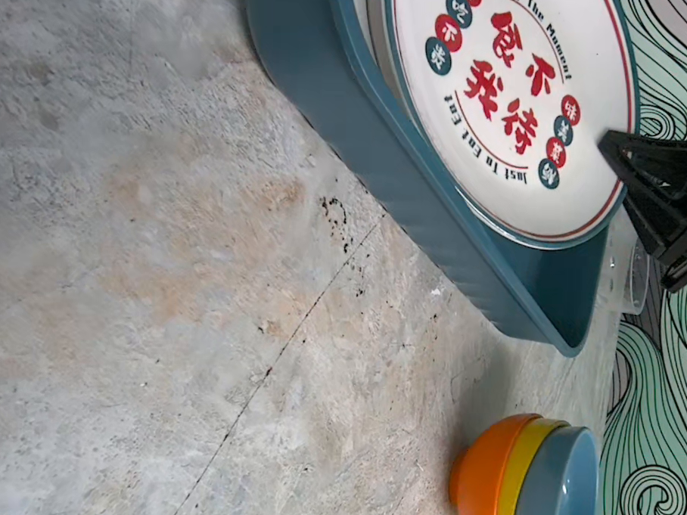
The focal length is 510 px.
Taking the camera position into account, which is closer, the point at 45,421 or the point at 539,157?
the point at 45,421

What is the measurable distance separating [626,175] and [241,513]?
29.0cm

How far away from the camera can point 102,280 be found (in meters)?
0.203

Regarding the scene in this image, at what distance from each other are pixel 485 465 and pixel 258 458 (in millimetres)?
170

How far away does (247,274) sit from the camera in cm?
24.5

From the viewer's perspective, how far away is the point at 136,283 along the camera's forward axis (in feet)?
0.693

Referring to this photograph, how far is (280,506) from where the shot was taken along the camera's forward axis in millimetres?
256

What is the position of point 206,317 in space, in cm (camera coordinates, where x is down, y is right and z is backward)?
(2.5, -5.5, -23.0)

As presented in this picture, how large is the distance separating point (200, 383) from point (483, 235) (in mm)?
147

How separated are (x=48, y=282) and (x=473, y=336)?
29.0 centimetres

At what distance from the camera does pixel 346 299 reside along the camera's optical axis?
0.955 feet

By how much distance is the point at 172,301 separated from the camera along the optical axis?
0.725 feet

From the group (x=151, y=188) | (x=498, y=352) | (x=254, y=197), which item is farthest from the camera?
(x=498, y=352)

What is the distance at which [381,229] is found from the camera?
0.313 metres

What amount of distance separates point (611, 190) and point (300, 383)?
0.239 m

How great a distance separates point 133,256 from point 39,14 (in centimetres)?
7.4

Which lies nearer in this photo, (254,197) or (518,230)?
(254,197)

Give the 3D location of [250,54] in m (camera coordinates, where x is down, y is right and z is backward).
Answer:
(-0.082, -0.037, -0.250)

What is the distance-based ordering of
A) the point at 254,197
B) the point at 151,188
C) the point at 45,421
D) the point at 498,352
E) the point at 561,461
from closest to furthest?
the point at 45,421
the point at 151,188
the point at 254,197
the point at 561,461
the point at 498,352

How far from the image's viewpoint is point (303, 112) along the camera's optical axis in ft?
0.825

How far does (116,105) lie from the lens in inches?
8.24

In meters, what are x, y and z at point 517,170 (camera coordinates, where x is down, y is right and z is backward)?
(-0.050, 0.109, -0.309)

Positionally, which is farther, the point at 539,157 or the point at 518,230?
the point at 539,157
